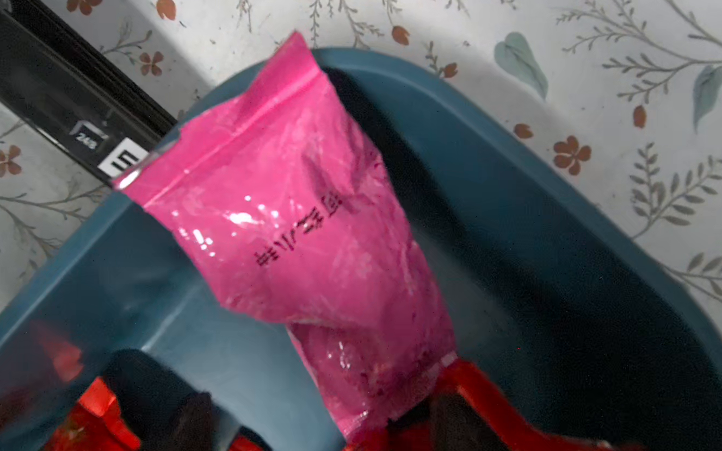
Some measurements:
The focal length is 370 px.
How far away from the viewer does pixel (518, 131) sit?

0.169 m

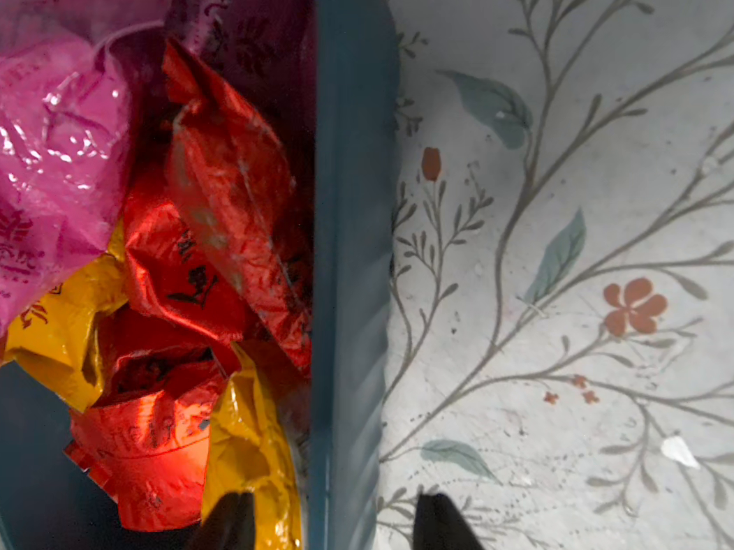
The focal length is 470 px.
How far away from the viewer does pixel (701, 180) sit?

0.124 m

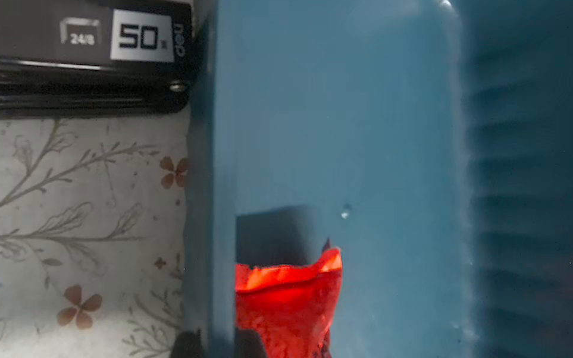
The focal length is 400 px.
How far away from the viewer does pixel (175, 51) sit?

0.113 m

